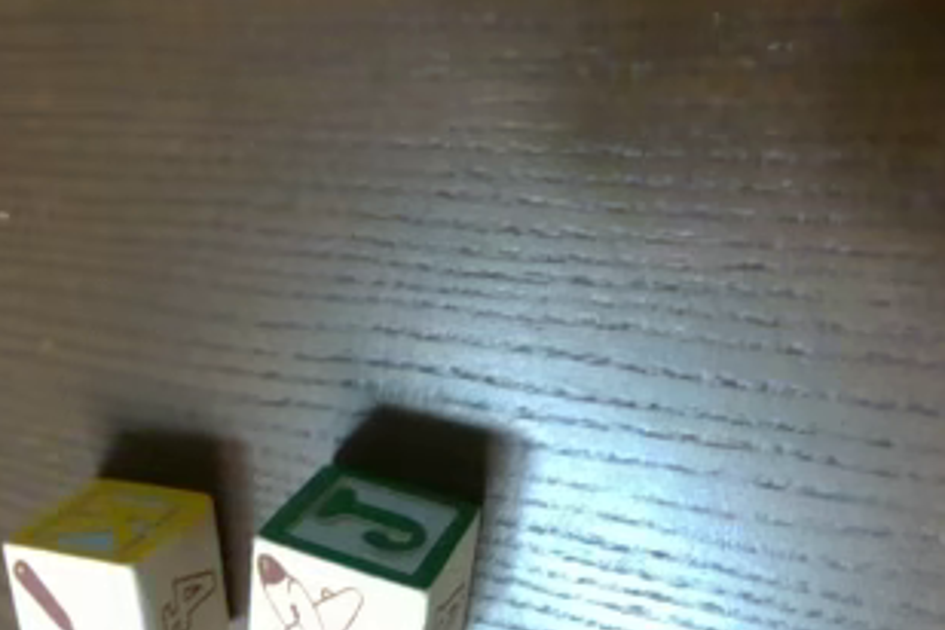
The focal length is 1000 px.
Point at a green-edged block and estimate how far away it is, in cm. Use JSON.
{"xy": [368, 524], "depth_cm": 16.2}
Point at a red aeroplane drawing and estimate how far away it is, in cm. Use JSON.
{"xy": [322, 616], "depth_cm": 15.5}
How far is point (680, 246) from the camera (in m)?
0.143
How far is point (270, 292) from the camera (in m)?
0.174
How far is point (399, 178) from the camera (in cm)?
15.7
